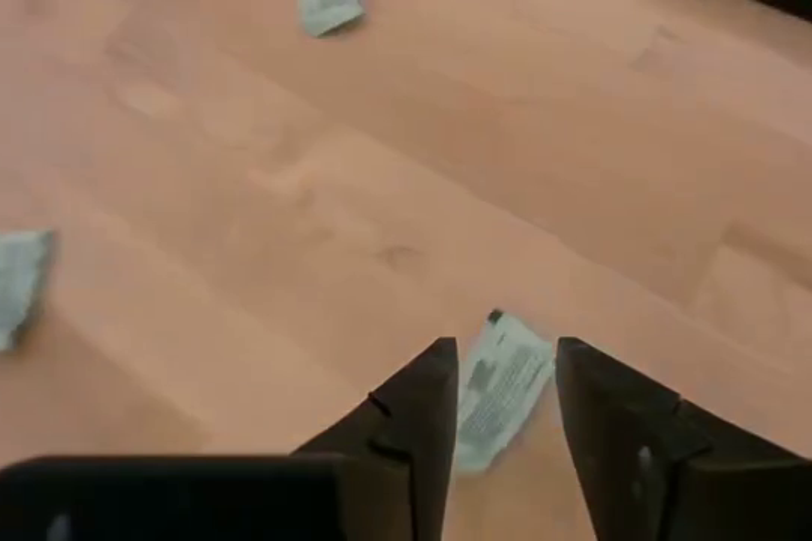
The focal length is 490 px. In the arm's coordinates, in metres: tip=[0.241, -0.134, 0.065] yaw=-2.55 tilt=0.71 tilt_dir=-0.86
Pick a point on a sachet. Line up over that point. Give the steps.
Sachet: at (504, 385)
Going straight down, the gripper lands at: (508, 395)
Gap right in the picture: about -0.001 m
Gap up in the picture: about 0.004 m
Picture right, in the arm's axes = (cos(yaw), sin(yaw)) = (cos(-2.55), sin(-2.55)) = (-0.830, -0.558)
Picture up, in the arm's axes = (-sin(yaw), cos(yaw)) = (0.558, -0.830)
Move = gap right * picture right + gap up * picture up = -0.001 * (-0.830, -0.558) + 0.004 * (0.558, -0.830) = (0.003, -0.003) m
Goal = tip + move = (0.241, -0.134) + (0.003, -0.003) = (0.244, -0.137) m
Length of the move = sqrt(0.003^2 + (-0.003)^2) = 0.004 m
Lined up before the move (within 0.02 m)? 0.004 < 0.02, so yes
